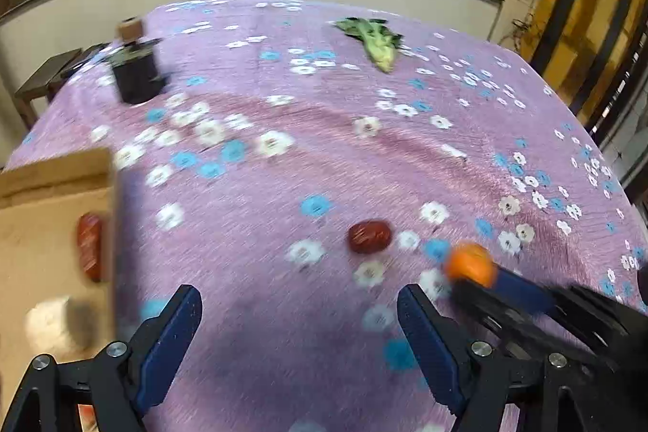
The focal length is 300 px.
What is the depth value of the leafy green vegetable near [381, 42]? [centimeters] About 36.0 centimeters from the camera.
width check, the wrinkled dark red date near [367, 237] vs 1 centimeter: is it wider yes
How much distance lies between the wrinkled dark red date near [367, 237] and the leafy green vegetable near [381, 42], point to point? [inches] Just about 12.5 inches.
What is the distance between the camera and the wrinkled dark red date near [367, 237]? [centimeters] The depth is 18.1 centimeters.
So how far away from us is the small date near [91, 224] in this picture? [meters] The camera is 0.153 meters from the small date near [91, 224].
